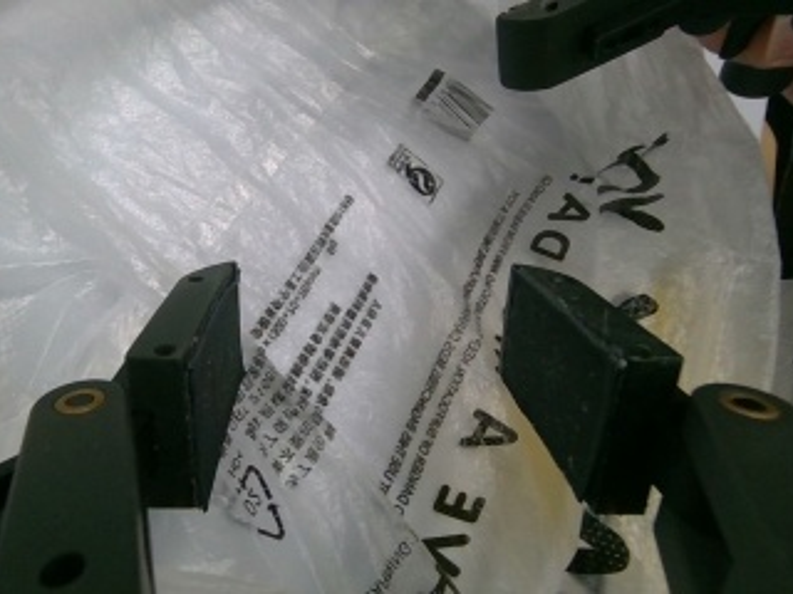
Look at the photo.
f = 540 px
The width of the barcode is 2.7cm.
